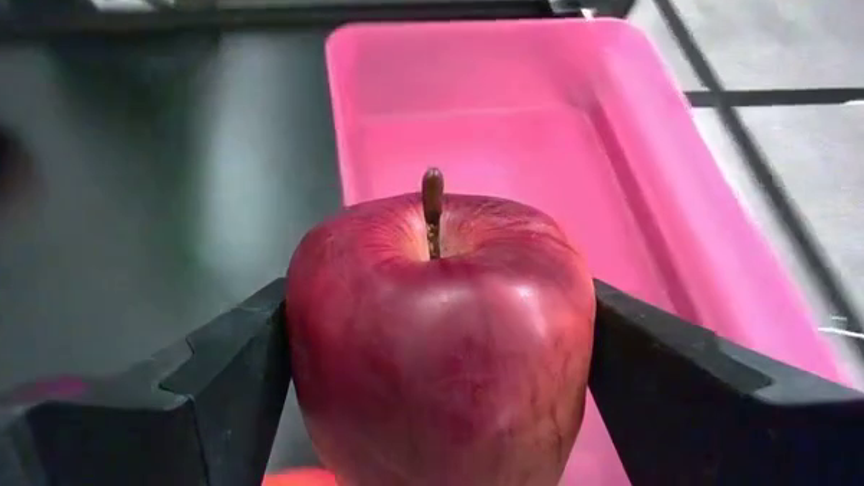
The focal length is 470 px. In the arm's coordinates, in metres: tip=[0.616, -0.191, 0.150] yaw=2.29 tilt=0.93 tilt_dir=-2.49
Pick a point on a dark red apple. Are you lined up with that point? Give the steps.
Dark red apple: at (442, 328)
Going straight down, the gripper lands at: (446, 303)
Offset right in the picture ≈ -0.007 m
Offset up in the picture ≈ -0.017 m
Picture right, in the arm's axes = (cos(yaw), sin(yaw)) = (cos(2.29), sin(2.29)) = (-0.659, 0.752)
Picture up, in the arm's axes = (-sin(yaw), cos(yaw)) = (-0.752, -0.659)
Move = offset right · picture right + offset up · picture up = -0.007 · (-0.659, 0.752) + (-0.017) · (-0.752, -0.659) = (0.017, 0.006) m
Target = tip + move = (0.616, -0.191) + (0.017, 0.006) = (0.633, -0.185) m
Length of the move = √(0.017² + 0.006²) = 0.018 m
Lined up (within 0.02 m)? 0.018 < 0.02, so yes
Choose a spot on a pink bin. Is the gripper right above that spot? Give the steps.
Pink bin: at (577, 156)
Going straight down, the gripper lands at: (446, 303)
Offset right in the picture ≈ 0.116 m
Offset up in the picture ≈ 0.159 m
Picture right, in the arm's axes = (cos(yaw), sin(yaw)) = (cos(2.29), sin(2.29)) = (-0.659, 0.752)
Picture up, in the arm's axes = (-sin(yaw), cos(yaw)) = (-0.752, -0.659)
Move = offset right · picture right + offset up · picture up = 0.116 · (-0.659, 0.752) + 0.159 · (-0.752, -0.659) = (-0.196, -0.018) m
Target = tip + move = (0.616, -0.191) + (-0.196, -0.018) = (0.420, -0.209) m
Length of the move = √((-0.196)² + (-0.018)²) = 0.197 m
Lined up (within 0.02 m)? 0.197 ≥ 0.02, so no
